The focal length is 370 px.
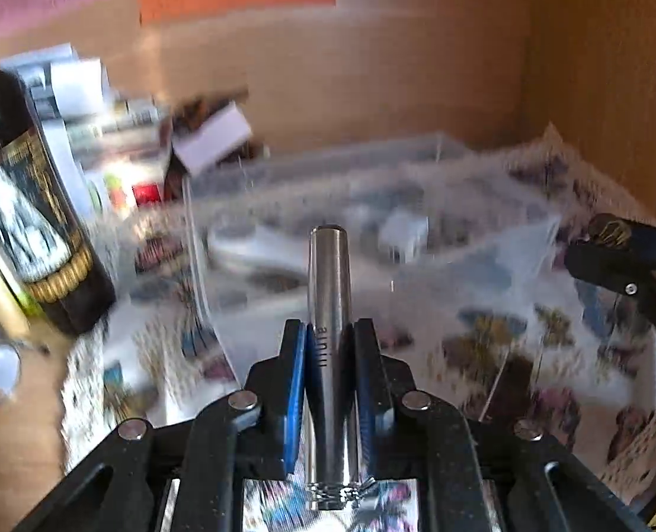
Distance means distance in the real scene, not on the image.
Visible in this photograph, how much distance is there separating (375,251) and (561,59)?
1.283 ft

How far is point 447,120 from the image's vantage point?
0.462 metres

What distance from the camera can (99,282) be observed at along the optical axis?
250 millimetres

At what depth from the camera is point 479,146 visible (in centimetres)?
50.9

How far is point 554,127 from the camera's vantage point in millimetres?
407

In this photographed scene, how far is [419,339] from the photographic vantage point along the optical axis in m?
0.246

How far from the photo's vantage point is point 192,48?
0.990ft

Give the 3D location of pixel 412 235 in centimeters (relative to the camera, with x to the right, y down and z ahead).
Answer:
(6.7, -2.4, 28.3)

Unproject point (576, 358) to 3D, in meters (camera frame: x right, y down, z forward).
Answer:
(0.188, 0.074, 0.225)

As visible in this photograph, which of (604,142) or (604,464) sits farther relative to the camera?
(604,142)

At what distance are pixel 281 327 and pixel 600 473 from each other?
223mm

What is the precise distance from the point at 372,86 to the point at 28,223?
0.384 meters

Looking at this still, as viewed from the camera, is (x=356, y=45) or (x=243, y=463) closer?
(x=243, y=463)

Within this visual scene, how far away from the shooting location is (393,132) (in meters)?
0.449

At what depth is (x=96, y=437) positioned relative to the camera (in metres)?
0.180

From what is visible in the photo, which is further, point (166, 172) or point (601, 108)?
point (601, 108)

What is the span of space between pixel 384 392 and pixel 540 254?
236 millimetres
